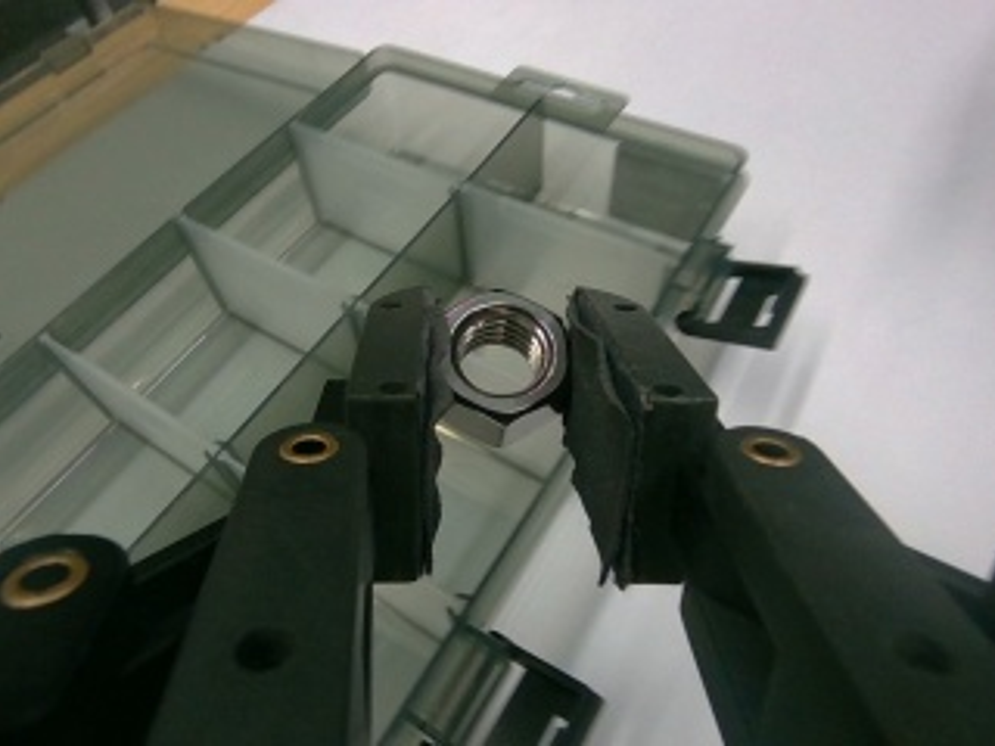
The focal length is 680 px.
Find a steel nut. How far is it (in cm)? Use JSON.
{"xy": [495, 318], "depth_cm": 10.3}
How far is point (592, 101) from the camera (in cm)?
21.7
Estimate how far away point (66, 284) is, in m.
0.236
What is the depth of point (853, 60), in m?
0.282
